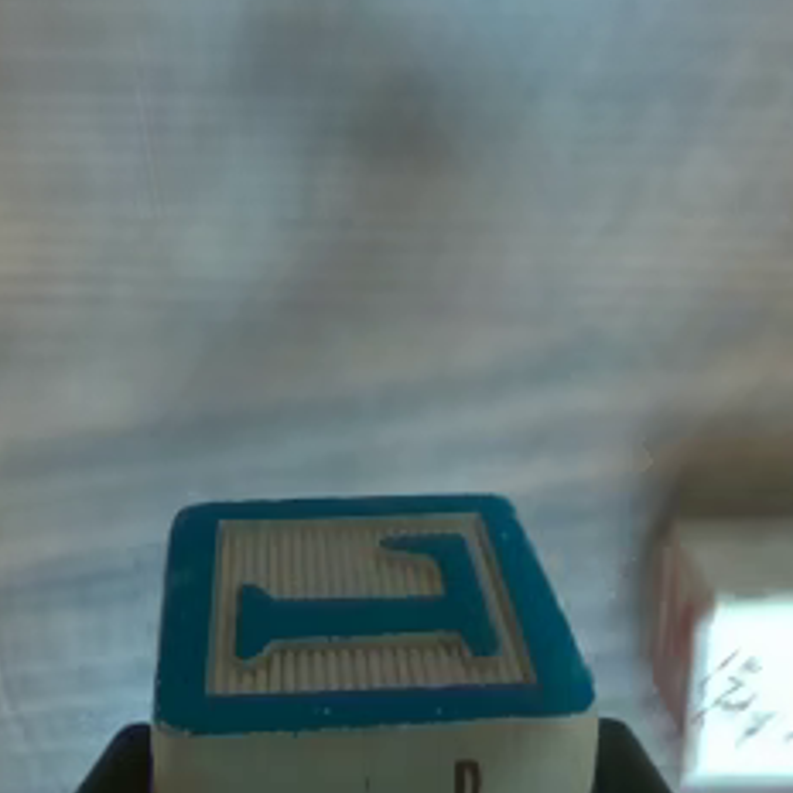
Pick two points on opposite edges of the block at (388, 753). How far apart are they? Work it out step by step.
True size ~ 3.0 cm
Edges: (155, 753), (593, 753)
Size in the image = 593 - 155 = 438 px
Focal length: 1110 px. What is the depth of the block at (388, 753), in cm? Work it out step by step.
Depth = focal length * true size / size in the image = 1110 * 3.0 / 438 = 7.6 cm
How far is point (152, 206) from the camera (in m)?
0.172
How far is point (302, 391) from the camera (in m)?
0.180
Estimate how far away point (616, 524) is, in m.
0.185
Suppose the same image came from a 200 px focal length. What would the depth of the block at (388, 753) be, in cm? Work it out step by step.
Depth = focal length * true size / size in the image = 200 * 3.0 / 438 = 1.4 cm
